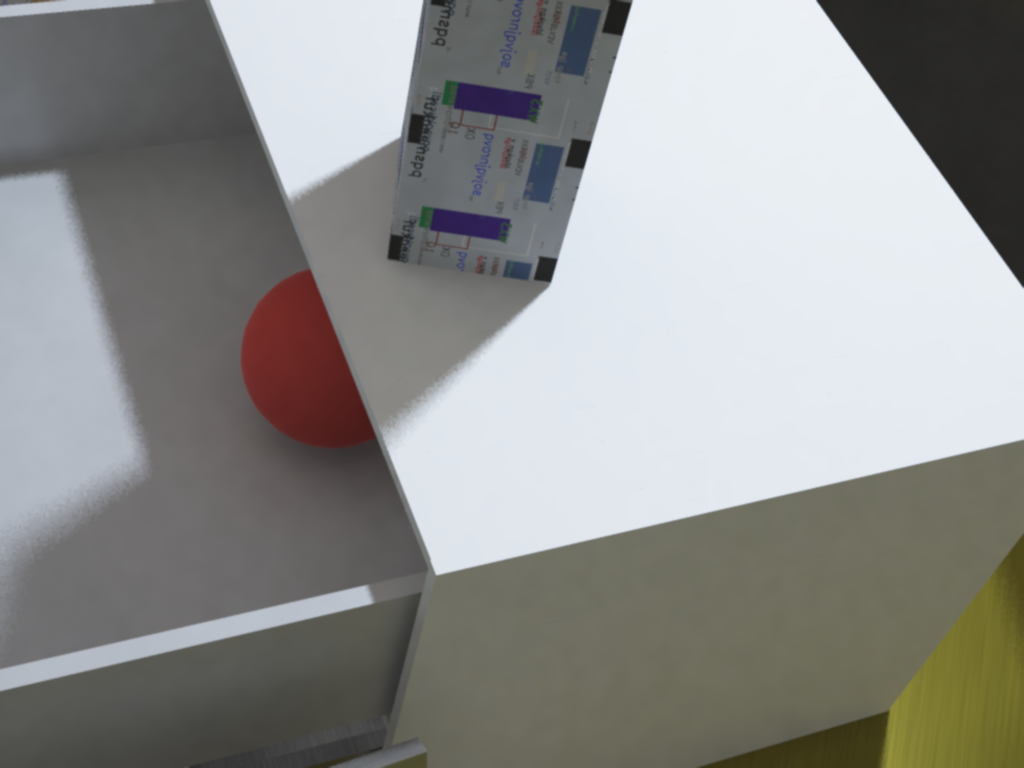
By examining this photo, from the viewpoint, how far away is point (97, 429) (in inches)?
28.18

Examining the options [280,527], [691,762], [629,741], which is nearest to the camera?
[280,527]

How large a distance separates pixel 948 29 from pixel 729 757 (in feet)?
2.190

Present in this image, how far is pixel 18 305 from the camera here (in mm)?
752

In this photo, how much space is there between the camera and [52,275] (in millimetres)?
767

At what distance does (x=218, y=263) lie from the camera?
0.791m

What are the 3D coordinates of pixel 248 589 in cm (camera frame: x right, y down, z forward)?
(-11.2, 8.8, 67.8)

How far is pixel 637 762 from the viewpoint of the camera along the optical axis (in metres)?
0.777

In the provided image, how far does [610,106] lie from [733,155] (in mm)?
60

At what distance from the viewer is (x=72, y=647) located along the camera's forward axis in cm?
64.7

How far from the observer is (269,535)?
0.697 m

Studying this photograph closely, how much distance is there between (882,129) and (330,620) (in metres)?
0.363

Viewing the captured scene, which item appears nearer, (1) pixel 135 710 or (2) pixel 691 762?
(1) pixel 135 710

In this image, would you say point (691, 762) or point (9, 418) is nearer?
point (9, 418)

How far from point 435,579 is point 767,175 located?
269 millimetres

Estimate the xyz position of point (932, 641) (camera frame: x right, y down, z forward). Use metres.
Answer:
(0.210, 0.128, 0.794)

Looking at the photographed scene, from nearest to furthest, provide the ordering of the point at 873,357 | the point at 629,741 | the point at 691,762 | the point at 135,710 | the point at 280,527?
the point at 135,710 → the point at 873,357 → the point at 280,527 → the point at 629,741 → the point at 691,762

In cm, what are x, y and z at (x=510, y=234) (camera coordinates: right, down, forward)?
(-0.1, -5.9, 62.9)

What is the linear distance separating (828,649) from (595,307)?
0.220m

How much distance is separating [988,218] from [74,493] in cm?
91.4

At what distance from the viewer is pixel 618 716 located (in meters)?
0.720

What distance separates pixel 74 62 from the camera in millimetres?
773
